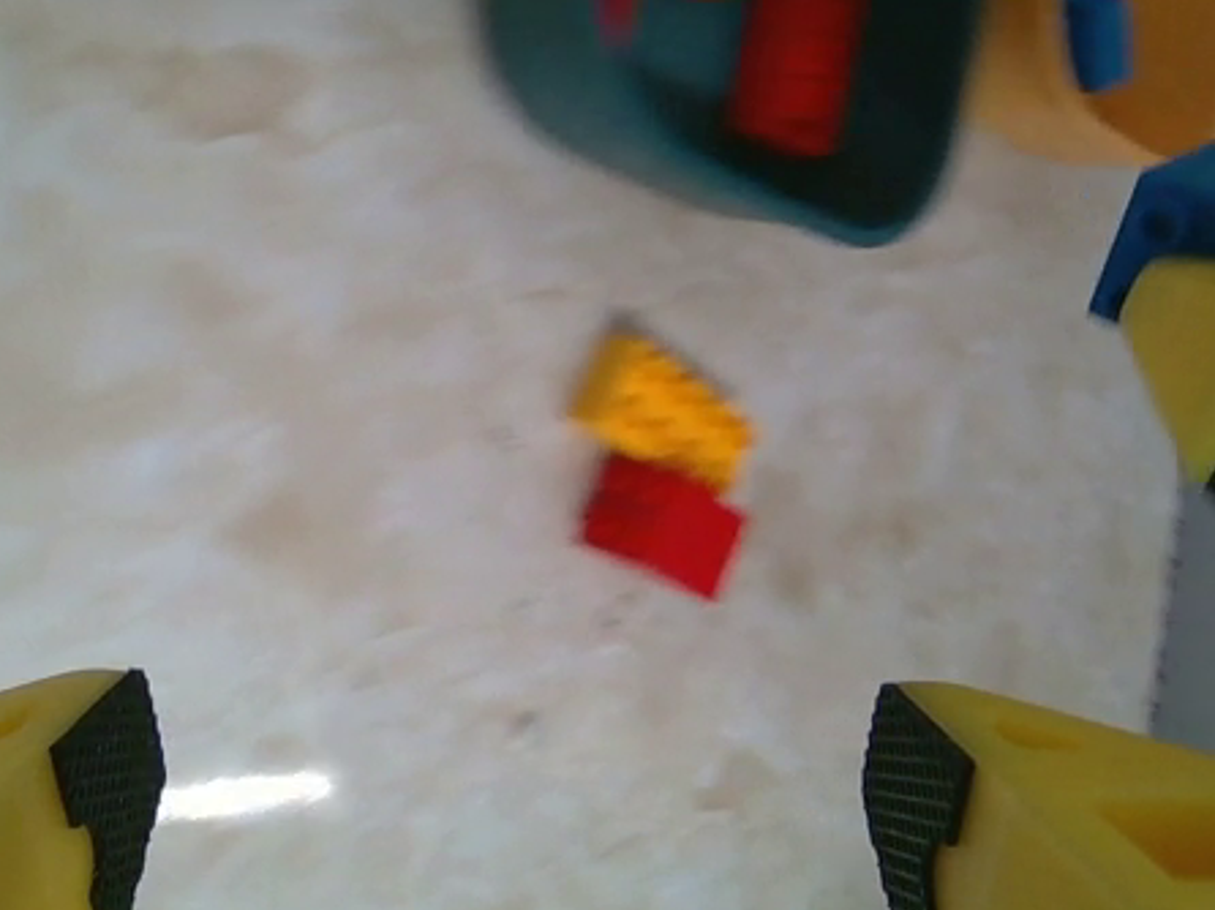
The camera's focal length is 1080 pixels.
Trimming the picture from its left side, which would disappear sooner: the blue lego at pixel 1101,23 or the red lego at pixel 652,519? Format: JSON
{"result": "the red lego"}

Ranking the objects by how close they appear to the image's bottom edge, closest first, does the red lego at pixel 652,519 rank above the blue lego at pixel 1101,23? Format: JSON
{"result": "yes"}

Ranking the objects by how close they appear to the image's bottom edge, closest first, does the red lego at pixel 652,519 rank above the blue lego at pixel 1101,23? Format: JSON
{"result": "yes"}

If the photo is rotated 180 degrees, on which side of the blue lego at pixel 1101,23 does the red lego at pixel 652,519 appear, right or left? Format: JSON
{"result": "right"}

